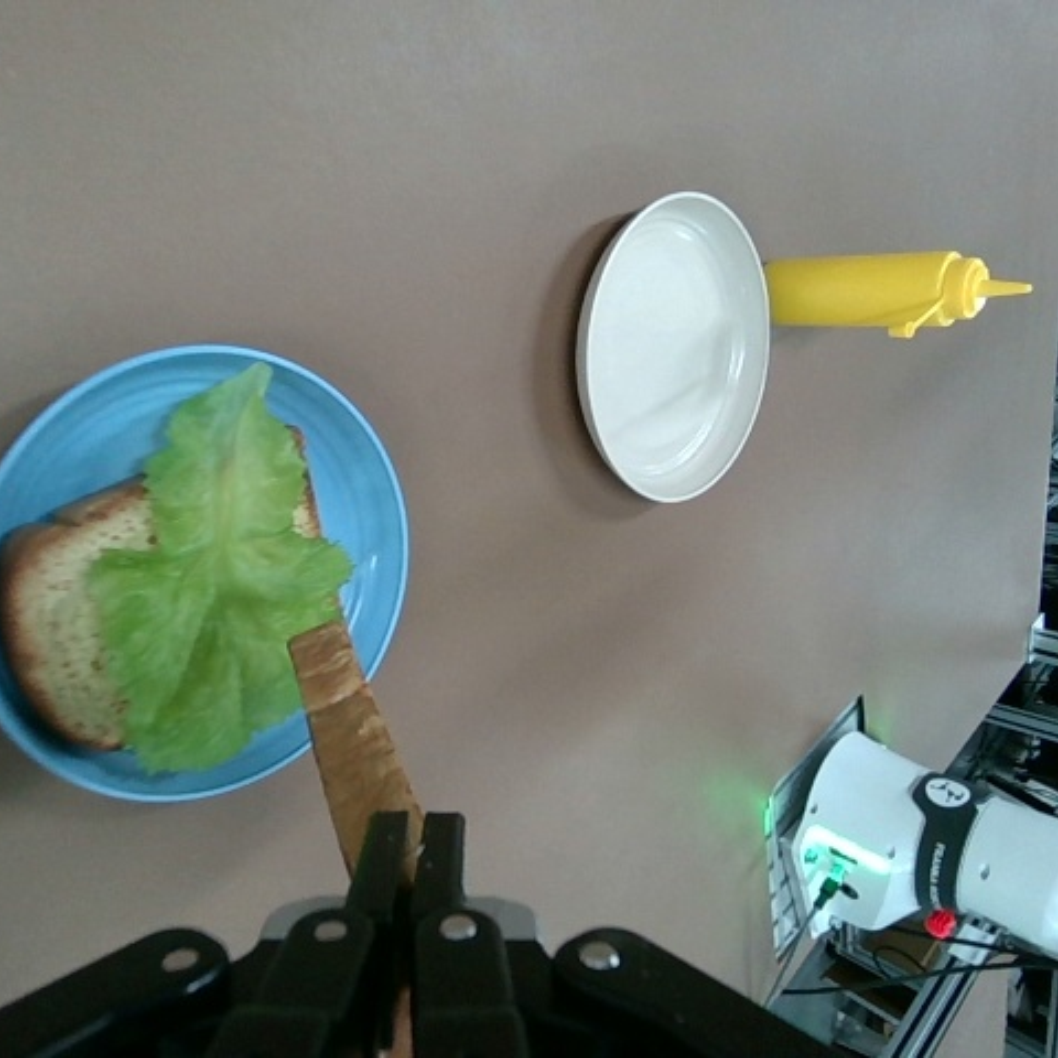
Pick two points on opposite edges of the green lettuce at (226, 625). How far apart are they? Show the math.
True size ~ 13.3 cm
Edge pixels: (155, 454), (268, 723)
Size in the image = sqrt((268 - 155)**2 + (723 - 454)**2) = 292 px
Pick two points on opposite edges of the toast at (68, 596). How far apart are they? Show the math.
True size ~ 9.1 cm
Edge pixels: (48, 724), (85, 498)
Size in the image = sqrt((85 - 48)**2 + (724 - 498)**2) = 229 px
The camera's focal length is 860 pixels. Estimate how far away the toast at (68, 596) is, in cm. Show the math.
Depth = focal length * true size / size in the image = 860 * 9.1 / 229 = 34.2 cm
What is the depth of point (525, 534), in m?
0.533
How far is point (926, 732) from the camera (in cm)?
110.1
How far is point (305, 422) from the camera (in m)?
0.405
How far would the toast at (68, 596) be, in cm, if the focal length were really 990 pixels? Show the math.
Depth = focal length * true size / size in the image = 990 * 9.1 / 229 = 39.3 cm
